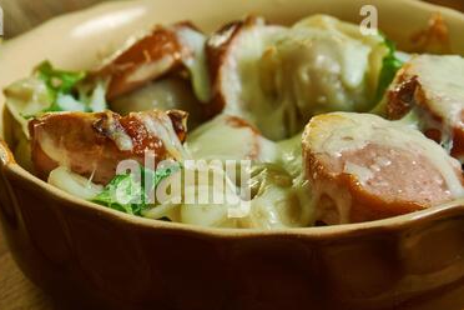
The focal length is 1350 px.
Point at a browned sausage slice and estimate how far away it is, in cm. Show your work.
Position in the image: (104, 140)
Edge pixels: (31, 148), (185, 133)
Apparent size = sqrt((185 - 31)^2 + (148 - 133)^2) = 155 px
Actual size ≈ 4.5 cm
Depth = focal length * actual size / apparent size = 1350 * 4.5 / 155 = 39.2 cm
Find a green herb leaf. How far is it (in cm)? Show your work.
Position in the image: (132, 190)
Edge pixels: (96, 203), (178, 168)
Apparent size = sqrt((178 - 96)^2 + (203 - 168)^2) = 89 px
Actual size ≈ 2.6 cm
Depth = focal length * actual size / apparent size = 1350 * 2.6 / 89 = 39.4 cm
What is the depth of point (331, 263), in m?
0.354
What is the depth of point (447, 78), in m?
0.414
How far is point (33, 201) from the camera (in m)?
0.381
